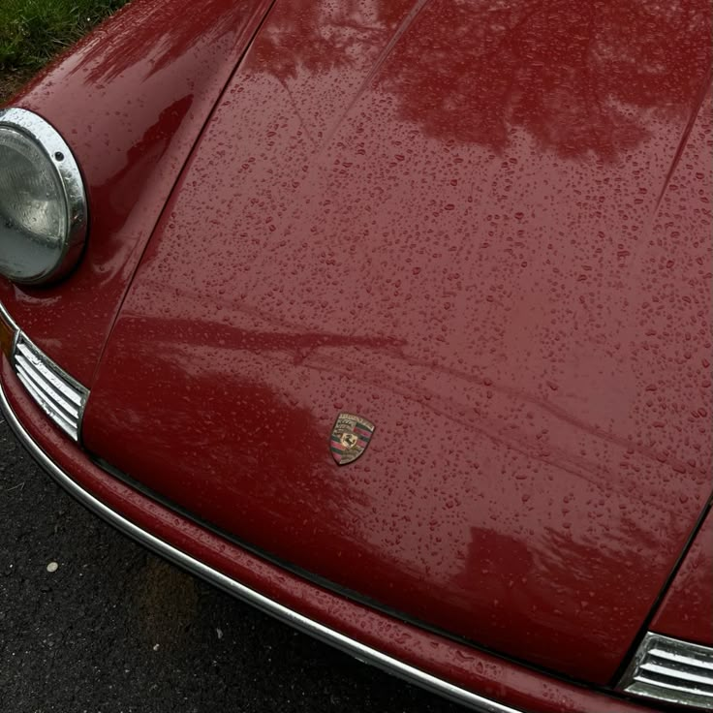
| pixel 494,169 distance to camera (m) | 1.46 |
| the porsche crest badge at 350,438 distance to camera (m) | 1.35 |
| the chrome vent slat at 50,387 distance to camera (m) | 1.51 |
